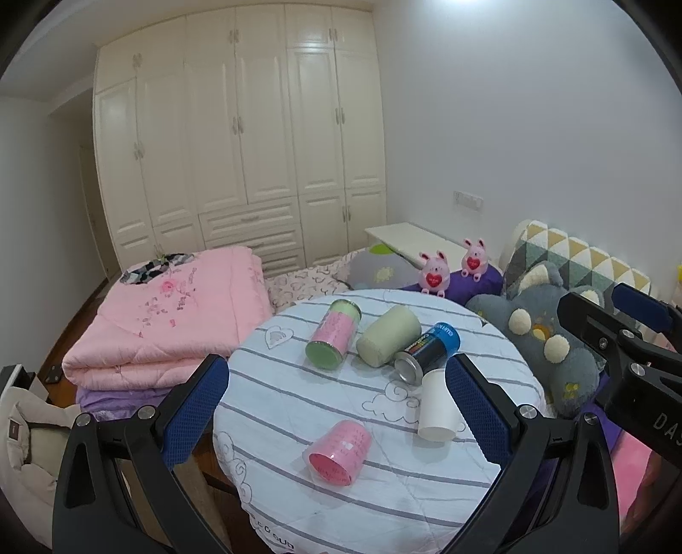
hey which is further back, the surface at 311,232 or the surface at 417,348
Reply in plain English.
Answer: Comparing how far the surface at 311,232 and the surface at 417,348 are from the camera, the farther is the surface at 311,232.
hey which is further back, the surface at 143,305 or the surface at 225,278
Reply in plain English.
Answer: Comparing how far the surface at 143,305 and the surface at 225,278 are from the camera, the farther is the surface at 225,278.
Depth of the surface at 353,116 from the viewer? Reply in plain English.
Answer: The camera is separated from the surface at 353,116 by 1.82 m.
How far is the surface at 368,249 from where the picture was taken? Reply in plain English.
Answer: From the lens, the surface at 368,249 is about 1.60 m away.
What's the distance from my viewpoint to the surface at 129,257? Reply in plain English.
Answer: The z-distance from the camera to the surface at 129,257 is 1.62 m.
